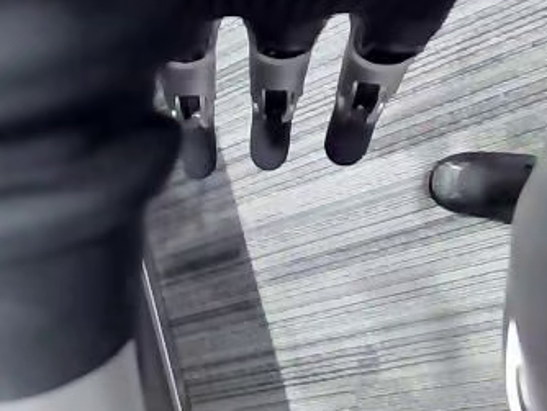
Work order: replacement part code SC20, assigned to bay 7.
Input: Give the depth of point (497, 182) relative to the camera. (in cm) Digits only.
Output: 49.4
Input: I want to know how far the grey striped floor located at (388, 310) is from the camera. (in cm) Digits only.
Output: 57.3
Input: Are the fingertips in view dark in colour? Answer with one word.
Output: Yes
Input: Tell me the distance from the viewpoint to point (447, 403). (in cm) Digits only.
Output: 55.3
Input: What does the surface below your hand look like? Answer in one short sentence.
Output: It is a light grey surface with thin, darker streaks running across it.
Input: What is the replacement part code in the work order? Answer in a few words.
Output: SC20
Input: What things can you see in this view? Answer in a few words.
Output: Robot fingers, a streaked grey surface, a dark rounded part
